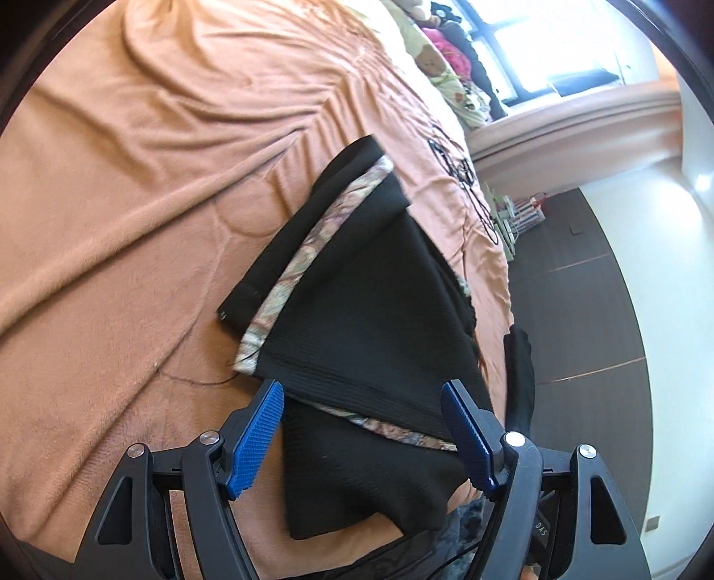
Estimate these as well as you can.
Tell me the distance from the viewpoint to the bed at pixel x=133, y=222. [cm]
9.7 centimetres, roughly.
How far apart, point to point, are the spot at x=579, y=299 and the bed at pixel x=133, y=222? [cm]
My estimate is 186.6 centimetres.
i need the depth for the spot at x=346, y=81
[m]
I'd estimate 0.309 metres.
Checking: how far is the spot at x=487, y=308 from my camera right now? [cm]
About 55.4 centimetres.
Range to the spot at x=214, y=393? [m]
Roughly 0.118 metres from the viewpoint.
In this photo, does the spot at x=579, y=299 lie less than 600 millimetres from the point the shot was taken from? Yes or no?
no
